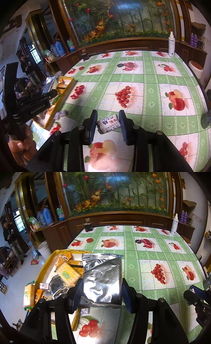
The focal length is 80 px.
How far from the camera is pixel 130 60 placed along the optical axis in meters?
0.437

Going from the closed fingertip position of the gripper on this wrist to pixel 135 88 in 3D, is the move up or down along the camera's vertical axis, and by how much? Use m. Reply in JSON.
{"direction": "up", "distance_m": 0.046}

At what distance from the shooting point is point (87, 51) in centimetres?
130.7

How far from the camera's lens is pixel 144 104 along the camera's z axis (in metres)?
0.225

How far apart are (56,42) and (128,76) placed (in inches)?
69.61

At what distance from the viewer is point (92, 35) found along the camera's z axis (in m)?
1.101

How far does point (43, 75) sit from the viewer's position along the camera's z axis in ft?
9.349

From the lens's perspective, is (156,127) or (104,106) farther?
(104,106)

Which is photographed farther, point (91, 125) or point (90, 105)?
point (90, 105)

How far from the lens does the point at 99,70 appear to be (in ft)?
1.441

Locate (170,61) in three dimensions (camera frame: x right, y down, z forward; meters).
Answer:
(0.365, -0.170, 0.343)

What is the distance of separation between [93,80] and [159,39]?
1149 mm

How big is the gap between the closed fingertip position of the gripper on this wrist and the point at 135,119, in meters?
0.111

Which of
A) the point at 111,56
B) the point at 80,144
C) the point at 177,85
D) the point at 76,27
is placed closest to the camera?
the point at 80,144

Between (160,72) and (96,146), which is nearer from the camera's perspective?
(96,146)

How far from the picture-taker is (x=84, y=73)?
1.510 ft

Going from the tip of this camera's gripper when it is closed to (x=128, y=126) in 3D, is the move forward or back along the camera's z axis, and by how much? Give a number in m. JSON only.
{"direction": "back", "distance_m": 0.050}

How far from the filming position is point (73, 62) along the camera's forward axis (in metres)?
1.443

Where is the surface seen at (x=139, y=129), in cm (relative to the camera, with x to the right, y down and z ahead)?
(3.2, 3.9, 7.2)

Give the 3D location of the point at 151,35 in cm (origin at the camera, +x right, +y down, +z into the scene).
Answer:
(64.5, -81.8, 85.8)

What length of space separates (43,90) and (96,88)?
0.211 m

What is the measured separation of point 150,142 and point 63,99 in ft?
1.171

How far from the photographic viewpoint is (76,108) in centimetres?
28.8

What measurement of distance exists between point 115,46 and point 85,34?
0.609 metres

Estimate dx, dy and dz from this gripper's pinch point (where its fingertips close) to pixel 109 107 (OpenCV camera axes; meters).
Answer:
(0.004, 0.015, 0.125)

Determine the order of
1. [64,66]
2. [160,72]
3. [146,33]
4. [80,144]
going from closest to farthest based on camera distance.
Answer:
[80,144]
[160,72]
[146,33]
[64,66]

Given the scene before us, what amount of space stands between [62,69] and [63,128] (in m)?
1.715
